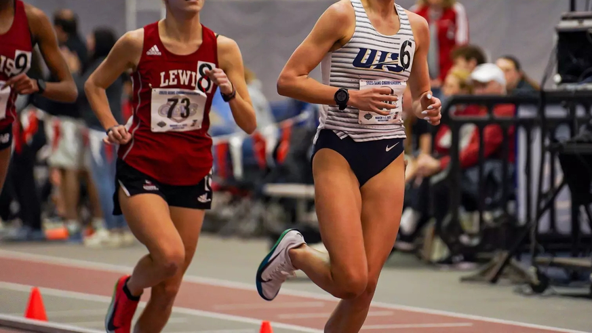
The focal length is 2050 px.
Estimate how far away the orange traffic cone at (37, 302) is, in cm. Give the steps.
Edges: (36, 287), (36, 320)
True span ≈ 19.6 cm
Span in pixels = 320 − 287 = 33 px
Distance = focal length × true span ÷ span in pixels = 2050 × 19.6 ÷ 33 = 1217.6 cm
